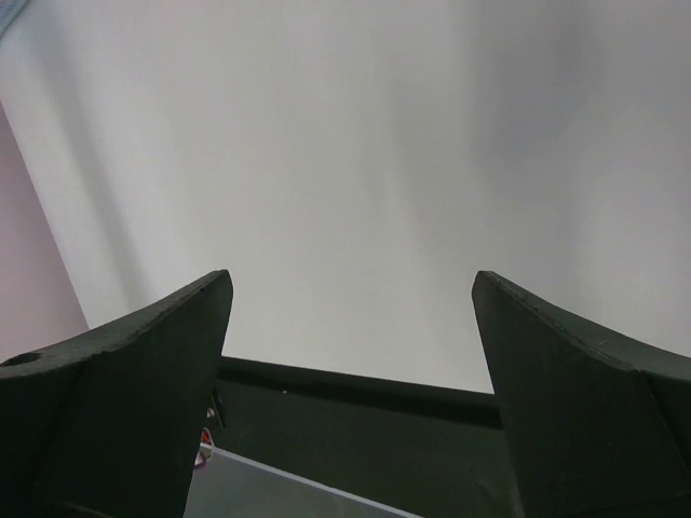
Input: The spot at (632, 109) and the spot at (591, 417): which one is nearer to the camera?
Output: spot at (591, 417)
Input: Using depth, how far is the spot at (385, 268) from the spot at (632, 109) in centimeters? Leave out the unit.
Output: 20.4
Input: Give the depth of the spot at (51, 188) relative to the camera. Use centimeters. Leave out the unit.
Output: 66.7
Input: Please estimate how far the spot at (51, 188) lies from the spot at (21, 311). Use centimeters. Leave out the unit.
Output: 22.8
